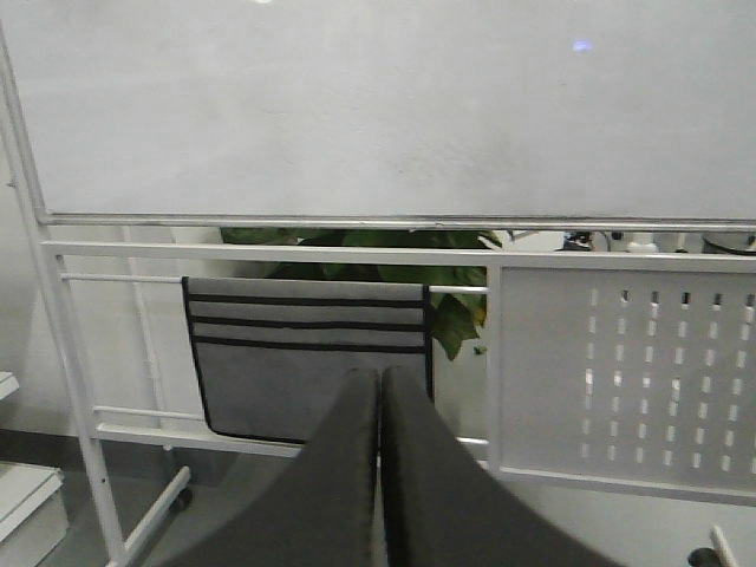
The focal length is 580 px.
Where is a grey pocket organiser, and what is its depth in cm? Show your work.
Position in the image: (307, 353)
Edges: (194, 360), (429, 363)
Apparent span = √((429 - 194)² + (363 - 360)²) = 235 px
True span ≈ 40.4 cm
Distance = focal length · true span / apparent span = 580 · 40.4 / 235 = 99.7 cm
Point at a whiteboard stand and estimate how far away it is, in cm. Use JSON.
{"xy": [354, 106], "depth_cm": 80.0}
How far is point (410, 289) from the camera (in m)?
0.873
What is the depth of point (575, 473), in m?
0.896
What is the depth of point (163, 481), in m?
1.551
